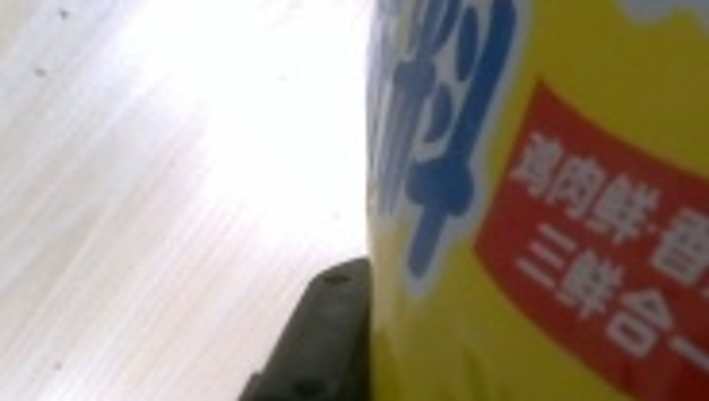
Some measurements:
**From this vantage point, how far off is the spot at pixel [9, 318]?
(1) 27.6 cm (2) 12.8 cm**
(1)

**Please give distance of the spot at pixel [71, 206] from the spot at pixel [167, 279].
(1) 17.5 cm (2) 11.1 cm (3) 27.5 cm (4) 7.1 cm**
(4)

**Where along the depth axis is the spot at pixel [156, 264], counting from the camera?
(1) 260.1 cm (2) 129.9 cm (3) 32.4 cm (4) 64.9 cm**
(3)

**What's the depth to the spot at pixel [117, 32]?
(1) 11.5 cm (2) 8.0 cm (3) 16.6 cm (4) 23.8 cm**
(4)

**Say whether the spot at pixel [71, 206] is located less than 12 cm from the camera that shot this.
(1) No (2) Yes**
(1)

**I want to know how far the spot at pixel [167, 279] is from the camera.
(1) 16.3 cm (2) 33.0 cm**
(2)

